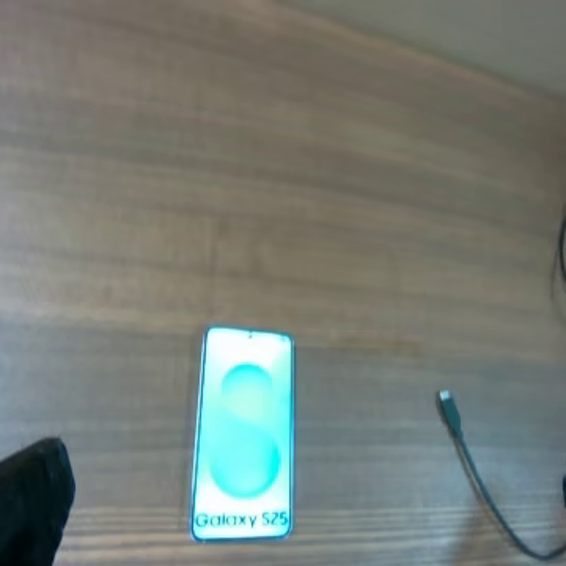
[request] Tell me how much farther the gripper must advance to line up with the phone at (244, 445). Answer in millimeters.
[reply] 200 mm.
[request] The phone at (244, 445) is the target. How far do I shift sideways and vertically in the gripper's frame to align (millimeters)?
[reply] Left: 55 mm / down: 187 mm.
